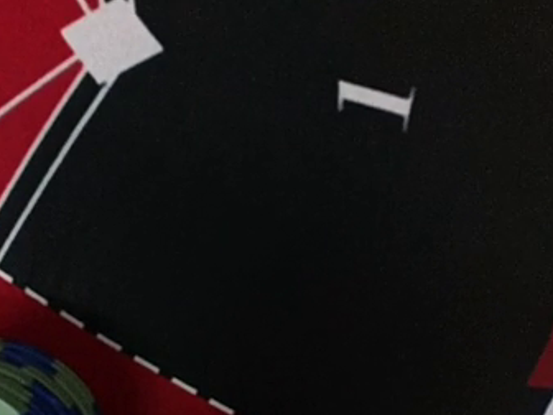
(1) For this image, determine the depth of pixel (x=310, y=73). A rough figure will do. Write numbers in words.
Solution: Ninety-three millimetres
(2) What distance separates pixel (x=333, y=58) from pixel (x=38, y=63)? A rough figure will do. Write numbers in words.
Solution: Fifty millimetres
(3) how far away is pixel (x=310, y=73) from pixel (x=440, y=61)
A rough figure will do. Write numbers in words.
Solution: Twenty-three millimetres
(4) What's the camera's distance to pixel (x=443, y=251)? A rough figure will do. Write numbers in words.
Solution: Ninety-seven millimetres
(5) i need the depth for pixel (x=333, y=58)
A rough figure will do. Write numbers in words.
Solution: Ninety-three millimetres
